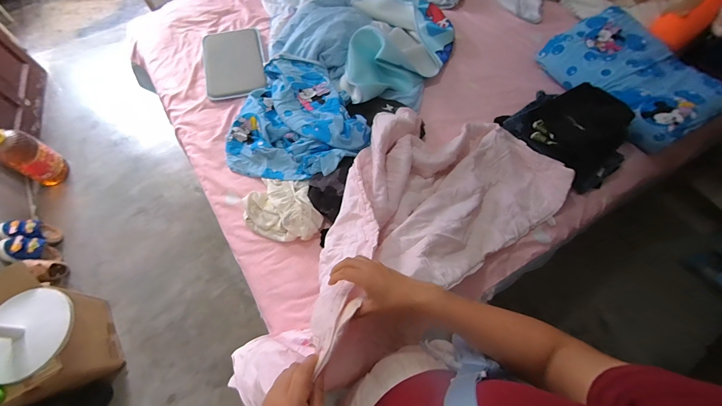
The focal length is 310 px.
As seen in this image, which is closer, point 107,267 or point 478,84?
point 478,84

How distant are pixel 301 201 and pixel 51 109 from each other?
2.124 meters

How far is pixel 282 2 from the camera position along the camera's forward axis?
1436 millimetres

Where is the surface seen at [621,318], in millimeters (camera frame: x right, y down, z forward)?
(1335, 593, 1588)

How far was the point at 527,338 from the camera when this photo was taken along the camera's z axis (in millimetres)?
392

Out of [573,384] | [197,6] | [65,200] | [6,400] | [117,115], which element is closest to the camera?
[573,384]

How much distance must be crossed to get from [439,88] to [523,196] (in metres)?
0.547

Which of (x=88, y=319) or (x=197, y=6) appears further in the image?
(x=197, y=6)

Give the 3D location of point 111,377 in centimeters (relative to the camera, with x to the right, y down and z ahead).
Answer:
(-99.1, 69.2, 122.9)

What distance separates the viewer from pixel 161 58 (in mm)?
1322

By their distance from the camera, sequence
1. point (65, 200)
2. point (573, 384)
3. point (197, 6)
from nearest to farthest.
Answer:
1. point (573, 384)
2. point (197, 6)
3. point (65, 200)

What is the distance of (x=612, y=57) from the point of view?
3.937ft

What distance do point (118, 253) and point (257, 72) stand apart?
1.099m

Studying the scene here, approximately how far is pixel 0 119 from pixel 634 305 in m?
3.417

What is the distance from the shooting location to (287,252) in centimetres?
92.6

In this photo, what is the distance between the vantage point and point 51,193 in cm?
166.8

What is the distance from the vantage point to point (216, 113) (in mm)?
1168

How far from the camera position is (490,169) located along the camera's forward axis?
106.2 cm

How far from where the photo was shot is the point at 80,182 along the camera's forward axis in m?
1.698

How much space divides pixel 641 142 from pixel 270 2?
5.338 ft

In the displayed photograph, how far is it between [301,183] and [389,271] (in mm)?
577

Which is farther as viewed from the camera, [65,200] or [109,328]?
[65,200]

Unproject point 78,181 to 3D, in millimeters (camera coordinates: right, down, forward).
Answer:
(-1554, -118, 1702)
